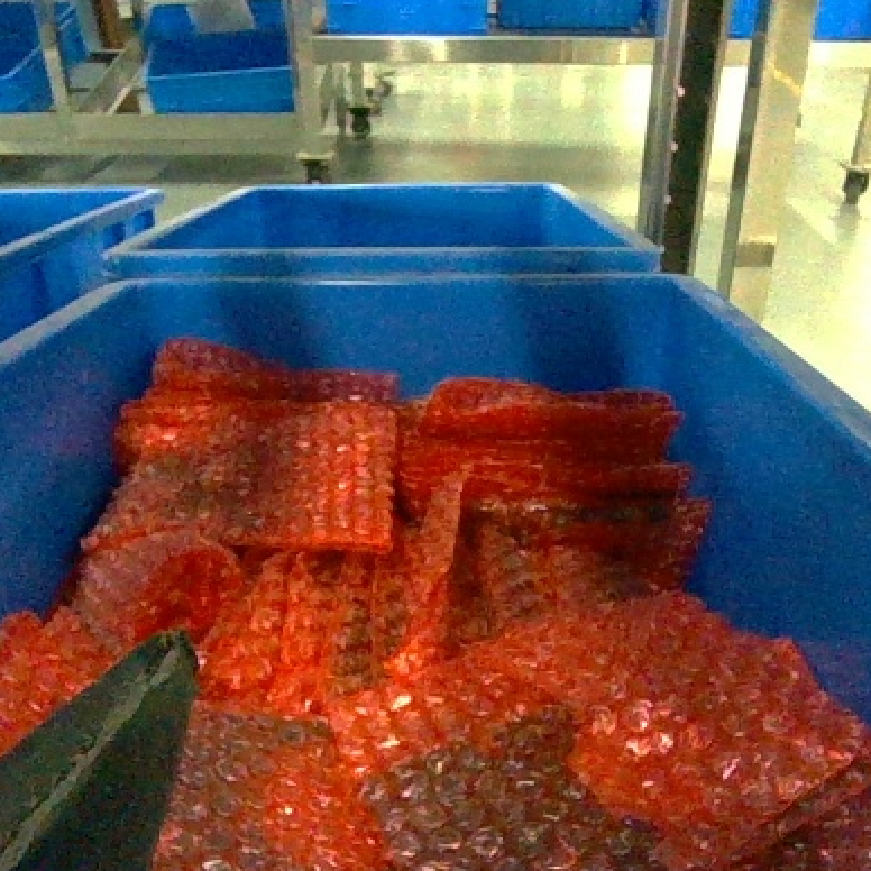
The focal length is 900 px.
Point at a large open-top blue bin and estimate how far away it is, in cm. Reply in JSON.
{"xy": [281, 227], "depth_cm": 96.8}
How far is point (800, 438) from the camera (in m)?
0.340
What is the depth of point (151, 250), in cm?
56.7
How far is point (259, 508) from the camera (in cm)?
41.0
